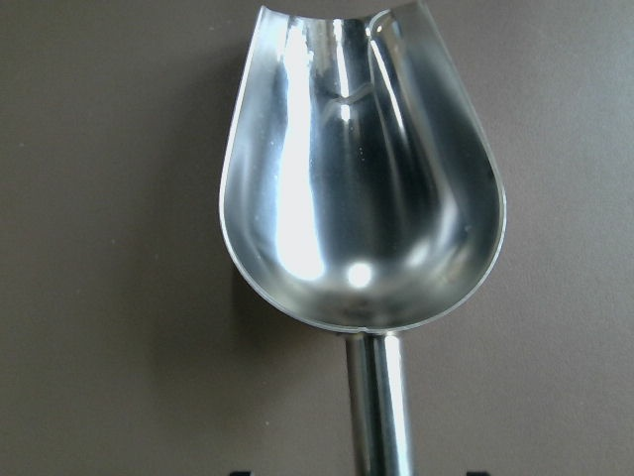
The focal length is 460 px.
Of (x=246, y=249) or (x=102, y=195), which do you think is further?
(x=102, y=195)

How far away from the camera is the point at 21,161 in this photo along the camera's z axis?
20.1 centimetres

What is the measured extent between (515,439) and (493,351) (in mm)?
35

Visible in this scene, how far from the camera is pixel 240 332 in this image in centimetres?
18.9

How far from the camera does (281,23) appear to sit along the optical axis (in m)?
0.197

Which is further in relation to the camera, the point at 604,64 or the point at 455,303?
the point at 604,64

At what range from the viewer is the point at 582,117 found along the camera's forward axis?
20.7cm

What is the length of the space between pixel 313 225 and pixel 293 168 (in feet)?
0.082

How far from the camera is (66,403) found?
0.604 feet

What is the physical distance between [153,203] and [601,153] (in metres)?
0.199

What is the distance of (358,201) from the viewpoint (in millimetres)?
183

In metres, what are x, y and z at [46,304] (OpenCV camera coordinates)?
(-0.113, 0.028, 0.191)

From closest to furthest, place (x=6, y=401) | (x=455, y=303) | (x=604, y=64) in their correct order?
(x=455, y=303) → (x=6, y=401) → (x=604, y=64)

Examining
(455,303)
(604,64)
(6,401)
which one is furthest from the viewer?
(604,64)

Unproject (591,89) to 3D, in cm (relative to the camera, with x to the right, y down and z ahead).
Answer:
(12.5, -6.7, 20.9)

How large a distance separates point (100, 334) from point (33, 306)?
3.1 centimetres

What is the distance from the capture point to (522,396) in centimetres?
18.6

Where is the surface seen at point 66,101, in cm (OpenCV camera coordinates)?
(-11.3, -6.1, 20.6)

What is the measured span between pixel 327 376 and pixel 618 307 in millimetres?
126

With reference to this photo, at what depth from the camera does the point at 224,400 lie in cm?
18.5

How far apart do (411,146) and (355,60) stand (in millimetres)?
48

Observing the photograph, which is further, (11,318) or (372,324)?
(11,318)

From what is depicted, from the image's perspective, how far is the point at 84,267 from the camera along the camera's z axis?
19.4 cm
